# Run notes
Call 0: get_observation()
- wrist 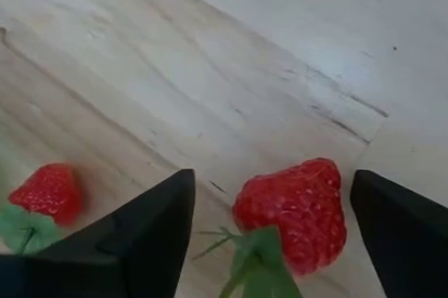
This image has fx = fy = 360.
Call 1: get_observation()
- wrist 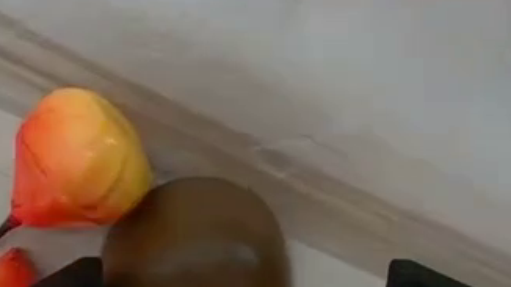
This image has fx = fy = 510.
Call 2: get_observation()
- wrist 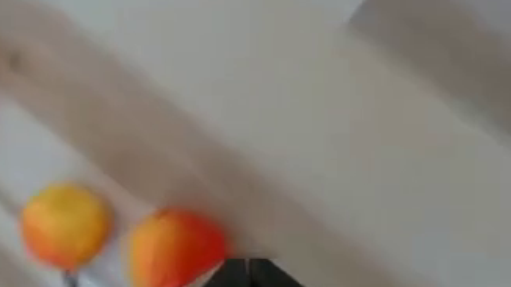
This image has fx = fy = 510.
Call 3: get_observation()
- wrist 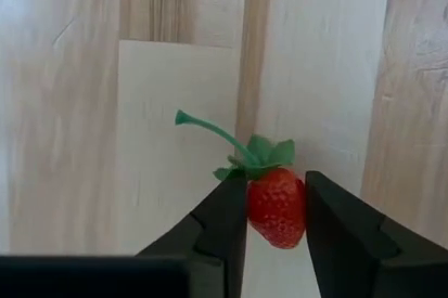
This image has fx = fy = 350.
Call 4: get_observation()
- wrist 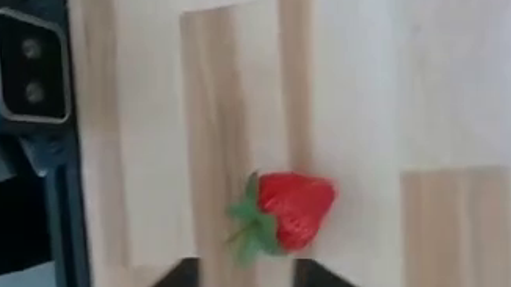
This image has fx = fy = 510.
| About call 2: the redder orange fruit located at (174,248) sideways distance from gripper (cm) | left by 1.9 |
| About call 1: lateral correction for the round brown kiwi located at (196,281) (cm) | left by 1.1 |
